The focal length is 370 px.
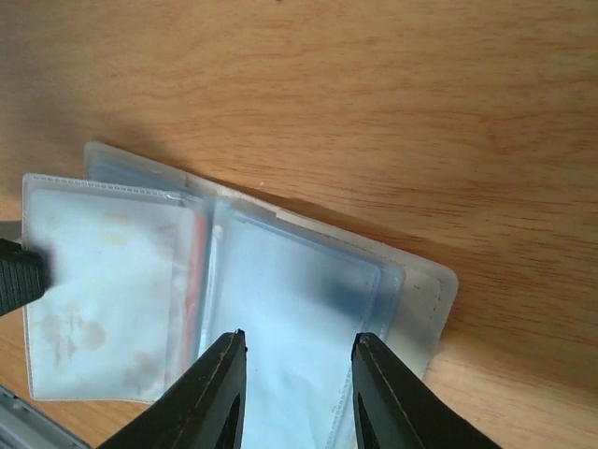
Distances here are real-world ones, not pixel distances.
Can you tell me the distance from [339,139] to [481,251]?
50 millimetres

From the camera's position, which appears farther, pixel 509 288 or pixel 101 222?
pixel 101 222

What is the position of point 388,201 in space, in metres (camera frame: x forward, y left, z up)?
(0.107, -0.027, 0.006)

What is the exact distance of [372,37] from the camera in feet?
0.329

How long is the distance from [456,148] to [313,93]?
0.146 feet

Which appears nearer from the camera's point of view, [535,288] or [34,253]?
[535,288]

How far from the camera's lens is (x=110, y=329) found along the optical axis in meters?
0.145

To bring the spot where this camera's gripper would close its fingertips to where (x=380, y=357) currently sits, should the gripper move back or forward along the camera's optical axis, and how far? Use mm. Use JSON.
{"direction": "back", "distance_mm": 19}

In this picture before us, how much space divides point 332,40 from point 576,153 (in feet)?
0.227

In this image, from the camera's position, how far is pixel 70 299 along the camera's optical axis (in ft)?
0.448

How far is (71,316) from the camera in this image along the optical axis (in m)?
0.138

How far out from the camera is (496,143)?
0.091 m

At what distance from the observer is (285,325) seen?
129mm

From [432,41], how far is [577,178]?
0.048 m

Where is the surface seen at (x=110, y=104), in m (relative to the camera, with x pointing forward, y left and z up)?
(0.155, 0.079, 0.050)

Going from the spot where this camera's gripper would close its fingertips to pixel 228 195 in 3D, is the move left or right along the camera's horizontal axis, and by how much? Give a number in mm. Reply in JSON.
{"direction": "left", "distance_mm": 25}

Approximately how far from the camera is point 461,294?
0.102 metres

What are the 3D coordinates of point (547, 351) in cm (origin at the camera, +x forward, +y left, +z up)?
(9.5, -6.5, -3.4)

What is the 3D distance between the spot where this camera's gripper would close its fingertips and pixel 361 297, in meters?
0.029

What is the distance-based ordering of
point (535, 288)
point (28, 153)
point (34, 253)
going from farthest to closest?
point (28, 153)
point (34, 253)
point (535, 288)

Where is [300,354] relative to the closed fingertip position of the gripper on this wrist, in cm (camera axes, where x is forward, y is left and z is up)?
(3.4, -0.1, -1.3)

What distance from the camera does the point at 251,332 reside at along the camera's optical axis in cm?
13.7

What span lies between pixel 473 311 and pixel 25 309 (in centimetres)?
15.3

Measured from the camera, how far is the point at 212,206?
135 mm

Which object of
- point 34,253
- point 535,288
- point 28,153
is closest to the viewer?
point 535,288

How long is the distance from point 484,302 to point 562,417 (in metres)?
0.035
